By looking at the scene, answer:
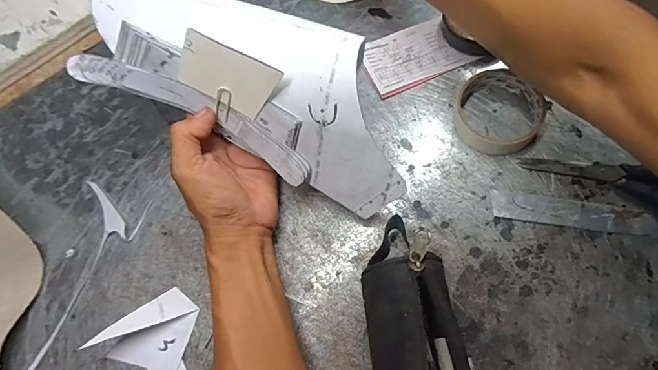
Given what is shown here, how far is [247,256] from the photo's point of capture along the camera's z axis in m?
0.31

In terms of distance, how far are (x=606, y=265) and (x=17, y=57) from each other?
0.62 metres

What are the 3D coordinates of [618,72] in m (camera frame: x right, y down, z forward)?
(0.185, -0.071, 0.232)

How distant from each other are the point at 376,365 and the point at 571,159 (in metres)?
0.26

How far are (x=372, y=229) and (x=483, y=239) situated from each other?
101 millimetres

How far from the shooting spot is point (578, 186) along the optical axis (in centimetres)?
34.0

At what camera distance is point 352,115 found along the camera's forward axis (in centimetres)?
29.8

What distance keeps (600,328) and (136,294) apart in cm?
39.0

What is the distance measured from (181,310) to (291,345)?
108mm

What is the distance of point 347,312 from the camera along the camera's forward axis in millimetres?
330

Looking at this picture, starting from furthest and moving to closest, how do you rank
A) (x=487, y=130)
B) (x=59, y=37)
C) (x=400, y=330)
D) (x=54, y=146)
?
1. (x=59, y=37)
2. (x=54, y=146)
3. (x=487, y=130)
4. (x=400, y=330)

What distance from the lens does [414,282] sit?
26.5cm

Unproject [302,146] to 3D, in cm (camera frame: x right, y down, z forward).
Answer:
(-2.0, -3.1, 32.5)

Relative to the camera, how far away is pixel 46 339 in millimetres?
353

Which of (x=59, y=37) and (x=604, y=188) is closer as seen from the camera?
(x=604, y=188)

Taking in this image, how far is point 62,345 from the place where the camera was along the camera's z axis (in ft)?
1.15

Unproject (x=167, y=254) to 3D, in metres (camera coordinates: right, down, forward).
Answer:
(-0.142, 0.063, 0.368)

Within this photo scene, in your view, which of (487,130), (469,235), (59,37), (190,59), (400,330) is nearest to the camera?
(400,330)

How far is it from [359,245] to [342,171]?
0.235 feet

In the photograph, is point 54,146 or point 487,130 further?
point 54,146

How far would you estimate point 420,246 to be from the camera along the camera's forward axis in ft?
0.93

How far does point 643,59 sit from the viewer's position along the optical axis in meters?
0.22

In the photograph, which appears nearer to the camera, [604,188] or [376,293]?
[376,293]
